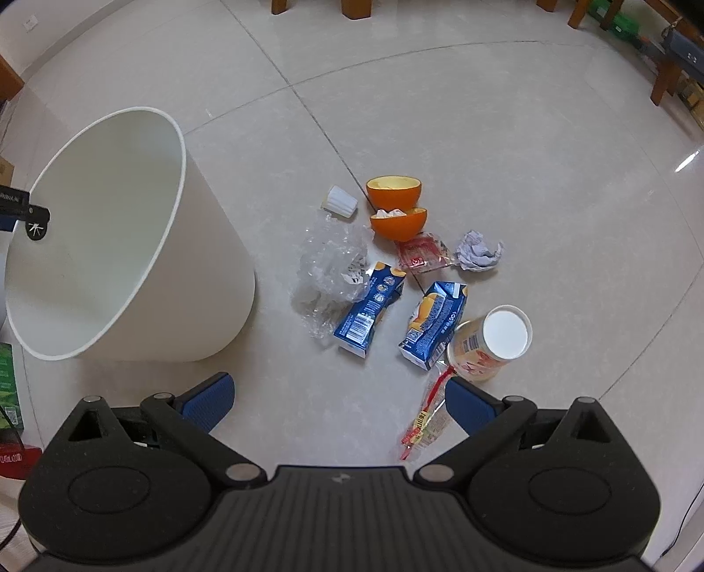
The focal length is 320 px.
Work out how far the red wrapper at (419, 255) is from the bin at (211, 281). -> 0.266 m
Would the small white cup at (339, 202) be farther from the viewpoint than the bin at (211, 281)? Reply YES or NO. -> YES
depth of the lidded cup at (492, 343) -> 0.298 m
